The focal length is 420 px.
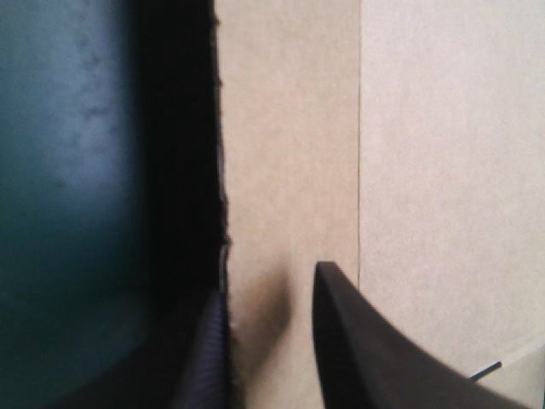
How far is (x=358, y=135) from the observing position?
0.183 metres

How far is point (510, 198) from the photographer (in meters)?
0.255

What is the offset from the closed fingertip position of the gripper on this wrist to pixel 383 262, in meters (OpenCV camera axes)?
(0.054, 0.006, 0.083)

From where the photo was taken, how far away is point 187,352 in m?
0.074

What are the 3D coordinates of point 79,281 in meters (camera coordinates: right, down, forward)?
(-0.057, 0.030, 0.128)

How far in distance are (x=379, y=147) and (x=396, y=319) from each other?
0.087 m

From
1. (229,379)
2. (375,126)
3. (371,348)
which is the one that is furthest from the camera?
(375,126)

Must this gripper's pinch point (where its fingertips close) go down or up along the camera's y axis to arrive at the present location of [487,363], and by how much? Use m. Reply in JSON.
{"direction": "down", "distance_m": 0.078}

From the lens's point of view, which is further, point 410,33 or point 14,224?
point 410,33

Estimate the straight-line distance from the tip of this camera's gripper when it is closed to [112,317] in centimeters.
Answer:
5.4

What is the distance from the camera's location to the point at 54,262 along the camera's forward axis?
124 mm

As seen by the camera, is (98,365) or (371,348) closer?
(371,348)

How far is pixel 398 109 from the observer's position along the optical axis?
196mm

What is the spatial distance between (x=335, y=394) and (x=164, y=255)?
7.3 centimetres

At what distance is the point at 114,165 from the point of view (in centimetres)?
13.1

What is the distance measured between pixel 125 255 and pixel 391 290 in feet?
0.434

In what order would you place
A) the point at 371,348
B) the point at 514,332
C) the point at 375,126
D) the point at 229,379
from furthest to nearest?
the point at 514,332 > the point at 375,126 > the point at 229,379 > the point at 371,348

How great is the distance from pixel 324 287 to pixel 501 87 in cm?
19.4

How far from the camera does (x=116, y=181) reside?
0.131 meters

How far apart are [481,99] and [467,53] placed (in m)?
0.027

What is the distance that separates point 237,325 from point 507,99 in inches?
8.39

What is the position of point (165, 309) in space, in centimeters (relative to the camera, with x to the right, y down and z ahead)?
(-3.5, 4.2, 14.2)

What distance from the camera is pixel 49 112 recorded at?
12.2cm

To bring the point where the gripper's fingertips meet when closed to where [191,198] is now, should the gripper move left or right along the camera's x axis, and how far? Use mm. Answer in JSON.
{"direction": "left", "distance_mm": 28}

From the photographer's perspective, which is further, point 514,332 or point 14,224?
point 514,332

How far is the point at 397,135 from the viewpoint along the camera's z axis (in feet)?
0.648

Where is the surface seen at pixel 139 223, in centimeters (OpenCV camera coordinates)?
(-4.2, 1.3, 13.5)
